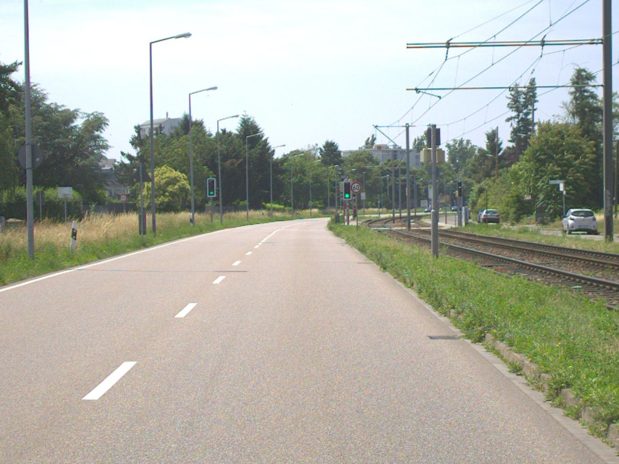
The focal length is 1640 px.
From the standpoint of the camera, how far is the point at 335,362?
15.2 meters

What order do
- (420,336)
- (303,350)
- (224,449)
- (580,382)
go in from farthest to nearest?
(420,336), (303,350), (580,382), (224,449)

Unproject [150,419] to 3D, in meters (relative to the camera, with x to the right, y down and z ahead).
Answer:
(-1.08, 1.26, 11.16)

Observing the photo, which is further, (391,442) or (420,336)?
(420,336)

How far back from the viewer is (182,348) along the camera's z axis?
16.3 m

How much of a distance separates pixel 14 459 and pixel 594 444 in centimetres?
353

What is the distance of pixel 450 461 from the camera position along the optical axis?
9.52 m

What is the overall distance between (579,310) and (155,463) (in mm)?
9772

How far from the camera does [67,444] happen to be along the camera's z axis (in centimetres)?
1009

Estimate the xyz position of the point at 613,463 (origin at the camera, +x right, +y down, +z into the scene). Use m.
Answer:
(1.74, 1.32, 9.41)

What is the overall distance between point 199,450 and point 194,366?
188 inches

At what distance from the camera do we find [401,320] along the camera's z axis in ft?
65.7

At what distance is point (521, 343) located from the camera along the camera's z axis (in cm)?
1567

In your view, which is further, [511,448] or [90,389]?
[90,389]

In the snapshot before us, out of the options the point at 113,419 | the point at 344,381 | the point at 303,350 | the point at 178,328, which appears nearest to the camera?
the point at 113,419

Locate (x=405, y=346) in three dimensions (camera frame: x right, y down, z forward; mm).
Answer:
(970, 1150, 16596)

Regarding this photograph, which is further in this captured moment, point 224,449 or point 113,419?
point 113,419

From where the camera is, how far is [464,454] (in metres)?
9.73

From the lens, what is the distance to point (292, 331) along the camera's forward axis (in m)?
18.4

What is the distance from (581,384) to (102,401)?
355 centimetres

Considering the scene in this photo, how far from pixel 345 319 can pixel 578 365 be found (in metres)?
7.39

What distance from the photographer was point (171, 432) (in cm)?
1070

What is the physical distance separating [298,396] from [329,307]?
10041 mm
